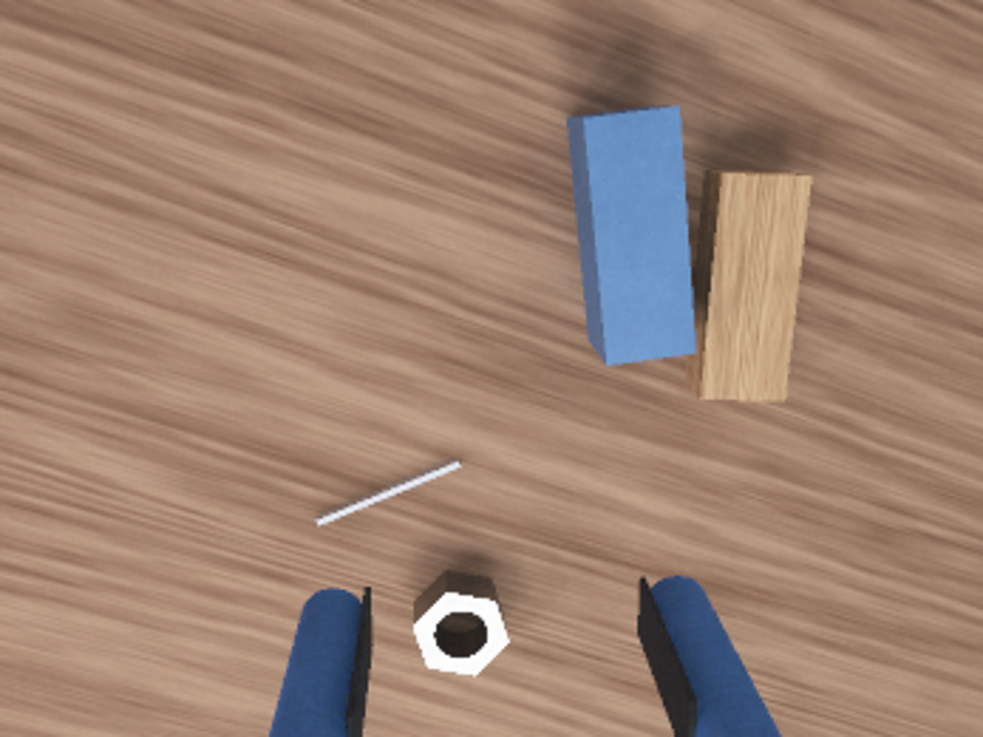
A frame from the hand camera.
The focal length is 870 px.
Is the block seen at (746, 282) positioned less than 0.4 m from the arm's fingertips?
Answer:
yes
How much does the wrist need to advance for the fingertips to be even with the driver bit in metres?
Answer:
0.222 m from the fingertips.
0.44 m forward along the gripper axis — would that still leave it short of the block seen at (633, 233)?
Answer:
no
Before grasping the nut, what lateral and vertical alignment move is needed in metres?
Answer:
0.004 m to the left and 0.159 m down should do it.
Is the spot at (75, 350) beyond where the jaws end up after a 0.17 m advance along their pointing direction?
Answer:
yes
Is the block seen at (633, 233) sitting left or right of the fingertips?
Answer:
I'd say right.
